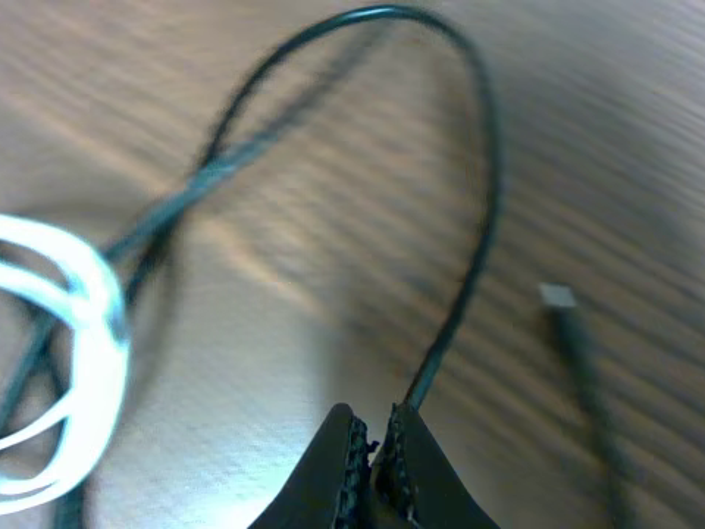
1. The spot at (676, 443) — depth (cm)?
14.5
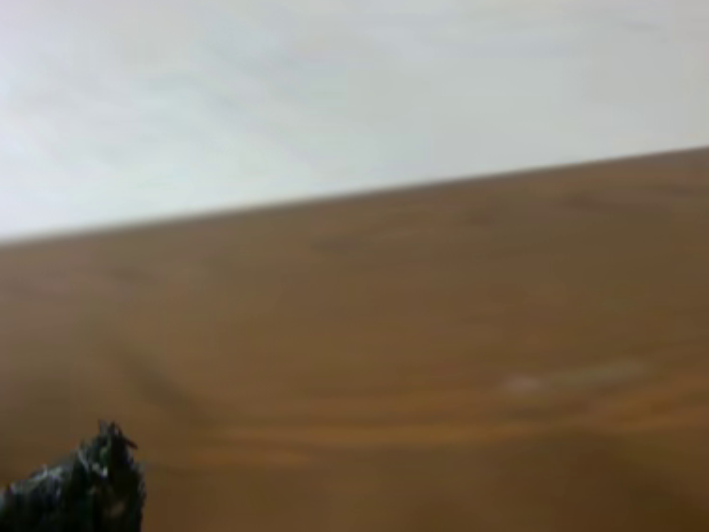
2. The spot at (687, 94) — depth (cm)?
53.4
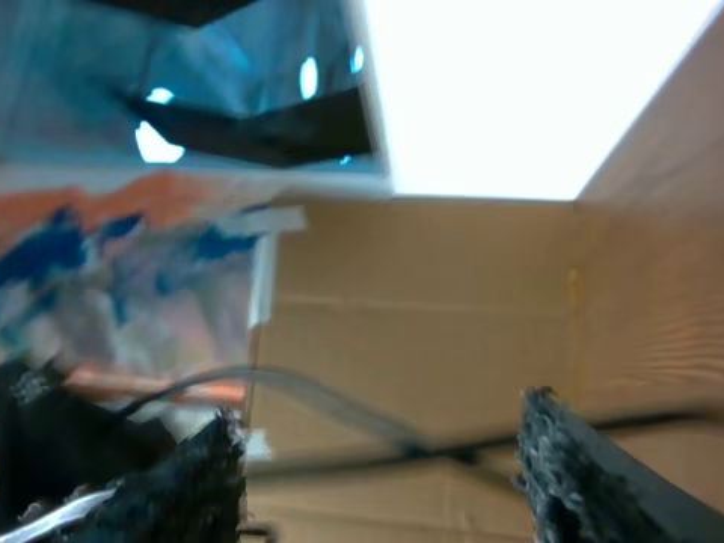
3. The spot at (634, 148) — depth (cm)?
65.1
